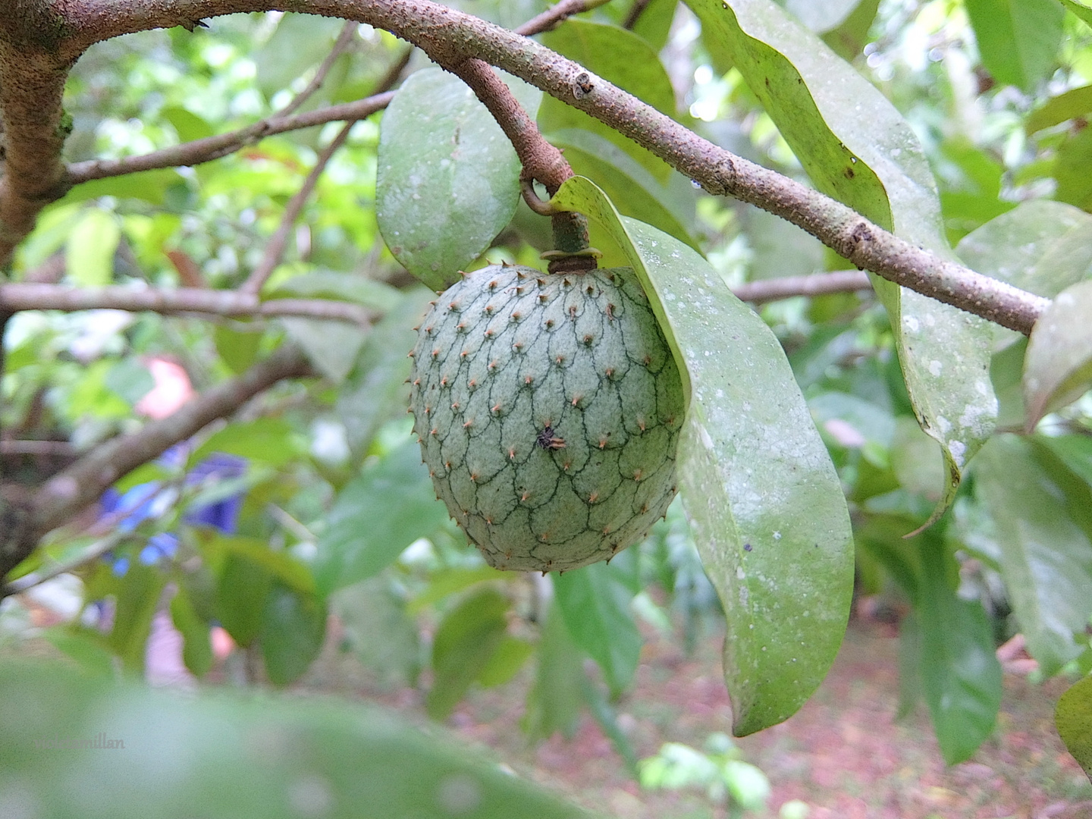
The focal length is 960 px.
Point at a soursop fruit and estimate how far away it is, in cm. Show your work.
Pixel: (548, 414)
Edges: (518, 268), (577, 567)
Span in pixels = √((577 - 518)² + (567 - 268)²) = 305 px
Real span ≈ 10.1 cm
Distance = focal length × real span / span in pixels = 960 × 10.1 / 305 = 31.8 cm
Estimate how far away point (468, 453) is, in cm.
32.0
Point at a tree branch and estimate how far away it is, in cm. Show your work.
Pixel: (153, 441)
Edges: (0, 561), (299, 352)
Span in pixels = √((299 - 0)² + (561 - 352)²) = 365 px
Real span ≈ 22.9 cm
Distance = focal length × real span / span in pixels = 960 × 22.9 / 365 = 60.2 cm
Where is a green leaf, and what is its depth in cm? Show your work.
Pixel: (746, 478)
Edges: (588, 181), (811, 692)
Span in pixels = √((811 - 588)² + (692 - 181)²) = 558 px
Real span ≈ 14.7 cm
Distance = focal length × real span / span in pixels = 960 × 14.7 / 558 = 25.3 cm
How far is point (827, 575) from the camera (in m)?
0.252
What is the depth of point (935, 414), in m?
0.273
